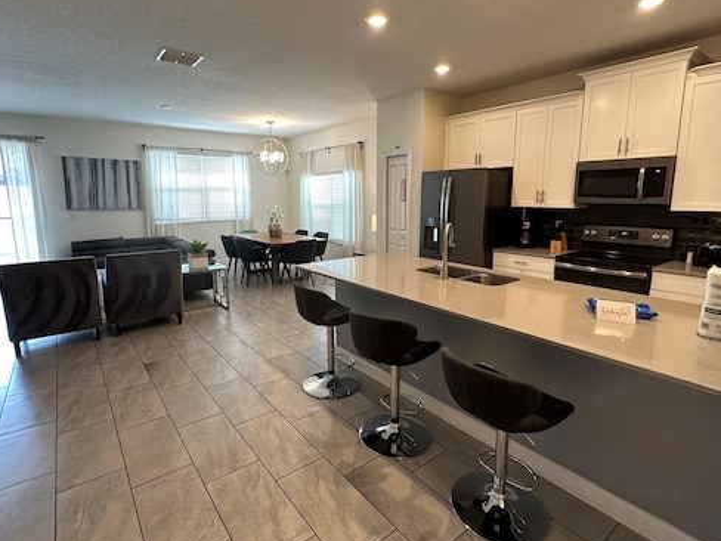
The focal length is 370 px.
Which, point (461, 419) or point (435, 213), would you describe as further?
point (435, 213)

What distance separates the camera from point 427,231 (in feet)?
15.2

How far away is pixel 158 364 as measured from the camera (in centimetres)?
337

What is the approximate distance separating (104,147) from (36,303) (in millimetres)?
4241

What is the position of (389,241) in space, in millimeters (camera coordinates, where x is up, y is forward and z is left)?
(430, 5340, -409)

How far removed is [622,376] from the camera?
5.56ft

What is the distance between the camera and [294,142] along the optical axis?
28.0ft

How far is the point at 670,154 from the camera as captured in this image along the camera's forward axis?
2989 mm

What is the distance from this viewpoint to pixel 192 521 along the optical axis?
5.89 feet

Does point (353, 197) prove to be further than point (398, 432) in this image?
Yes

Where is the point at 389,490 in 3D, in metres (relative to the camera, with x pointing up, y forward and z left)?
(-1.13, 1.98, -0.15)

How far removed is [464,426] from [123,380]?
8.89ft

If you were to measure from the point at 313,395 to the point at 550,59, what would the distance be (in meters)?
3.71

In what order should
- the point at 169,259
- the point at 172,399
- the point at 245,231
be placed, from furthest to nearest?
the point at 245,231 > the point at 169,259 > the point at 172,399

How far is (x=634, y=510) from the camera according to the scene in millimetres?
1732

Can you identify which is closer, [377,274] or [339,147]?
[377,274]

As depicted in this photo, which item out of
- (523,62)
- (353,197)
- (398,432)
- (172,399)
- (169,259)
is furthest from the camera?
(353,197)

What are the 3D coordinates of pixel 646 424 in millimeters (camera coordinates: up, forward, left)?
(-660, 1657, -1231)

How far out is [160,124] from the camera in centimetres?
680

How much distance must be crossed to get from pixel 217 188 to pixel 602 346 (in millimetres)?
7911

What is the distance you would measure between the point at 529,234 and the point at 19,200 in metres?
7.67

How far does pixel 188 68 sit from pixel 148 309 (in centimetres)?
264

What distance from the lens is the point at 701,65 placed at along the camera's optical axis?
9.25 feet
